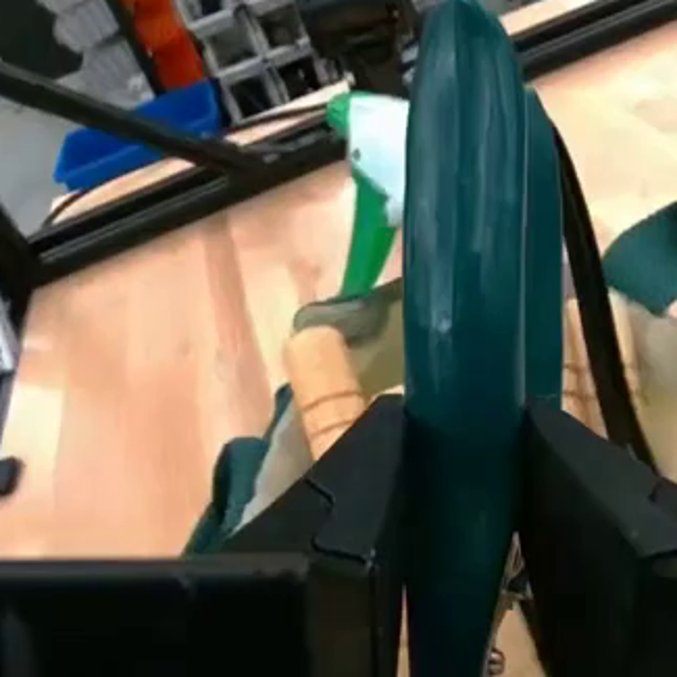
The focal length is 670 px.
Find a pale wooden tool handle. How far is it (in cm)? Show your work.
Location: (323, 378)
Opposite edges: (293, 400), (357, 379)
Apparent span = √((357 - 293)² + (400 - 379)²) = 67 px
Physical span ≈ 1.7 cm
Depth = focal length × physical span / apparent span = 670 × 1.7 / 67 = 17.0 cm
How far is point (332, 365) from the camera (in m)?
0.173
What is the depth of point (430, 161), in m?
0.092
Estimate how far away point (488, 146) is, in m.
0.091
